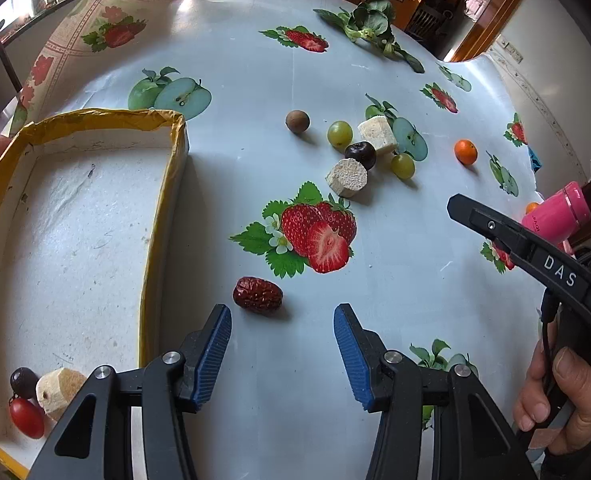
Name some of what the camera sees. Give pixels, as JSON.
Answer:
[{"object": "cherry tomato", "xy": [26, 418]}]

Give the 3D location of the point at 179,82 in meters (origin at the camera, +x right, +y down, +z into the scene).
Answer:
(-0.115, -0.161, 0.192)

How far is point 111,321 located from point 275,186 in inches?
6.08

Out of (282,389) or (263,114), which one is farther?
(263,114)

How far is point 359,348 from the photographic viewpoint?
0.273ft

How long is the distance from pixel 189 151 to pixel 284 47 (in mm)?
183

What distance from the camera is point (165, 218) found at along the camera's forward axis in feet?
0.42

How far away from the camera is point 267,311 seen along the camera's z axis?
0.14 m

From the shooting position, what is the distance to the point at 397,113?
25.8 centimetres

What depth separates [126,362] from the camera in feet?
0.37

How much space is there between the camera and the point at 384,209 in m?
0.21

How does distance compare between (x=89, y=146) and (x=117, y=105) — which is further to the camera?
(x=117, y=105)

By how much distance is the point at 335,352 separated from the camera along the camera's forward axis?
150 mm

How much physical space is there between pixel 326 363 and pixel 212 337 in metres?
0.09

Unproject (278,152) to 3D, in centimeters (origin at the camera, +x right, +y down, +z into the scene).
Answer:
(-1.4, -7.5, 20.0)

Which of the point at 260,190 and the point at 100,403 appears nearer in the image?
the point at 100,403

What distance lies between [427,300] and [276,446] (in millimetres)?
159

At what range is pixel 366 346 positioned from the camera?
0.08 meters
